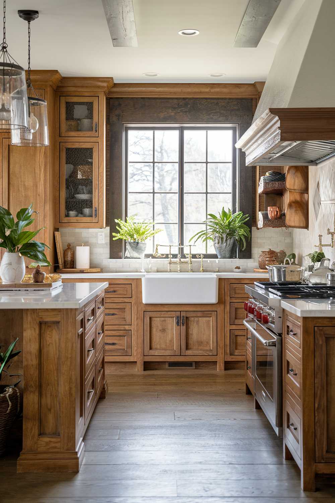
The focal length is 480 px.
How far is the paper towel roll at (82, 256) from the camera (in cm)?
530.1
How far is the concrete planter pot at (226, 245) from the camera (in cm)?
540.2
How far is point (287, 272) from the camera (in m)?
3.701
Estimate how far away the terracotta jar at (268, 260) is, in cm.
518.8
